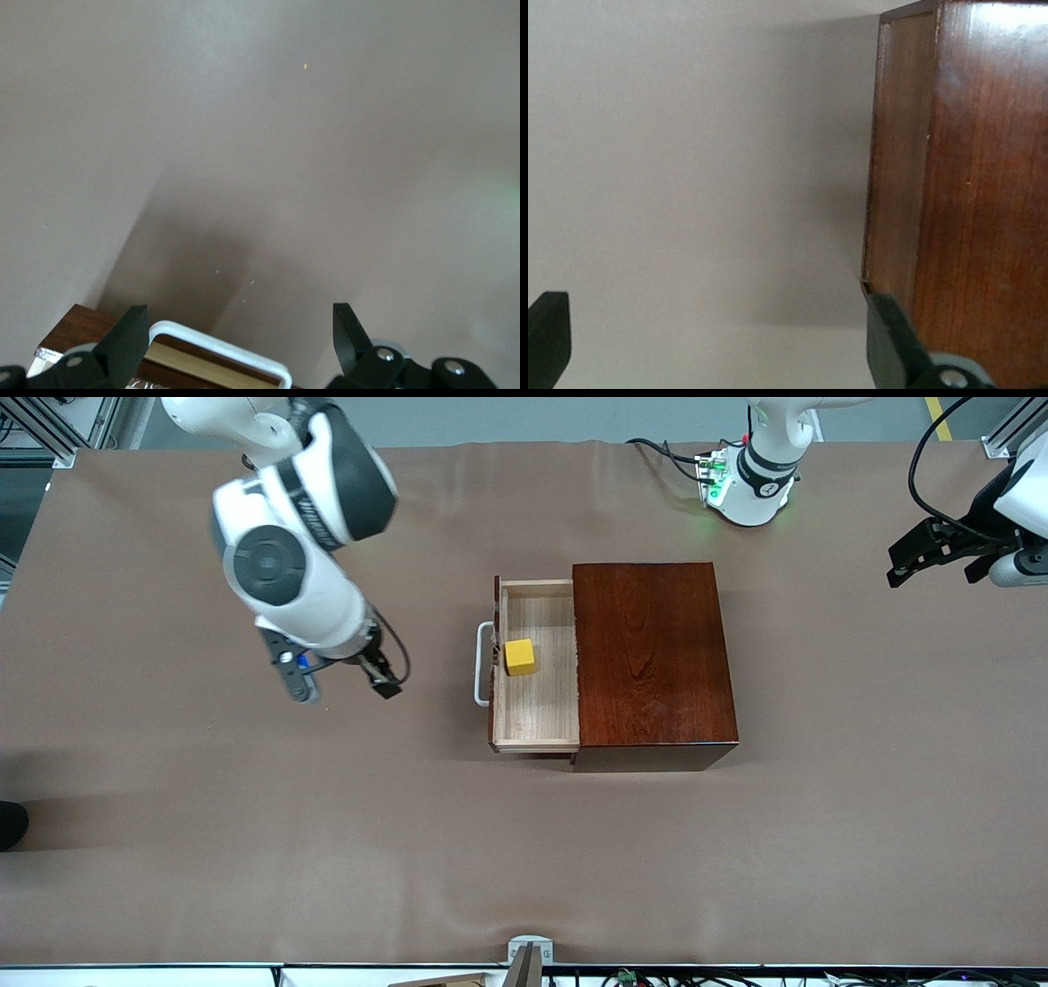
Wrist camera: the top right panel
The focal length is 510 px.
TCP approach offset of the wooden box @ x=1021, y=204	25.6 centimeters
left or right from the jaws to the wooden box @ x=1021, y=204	right
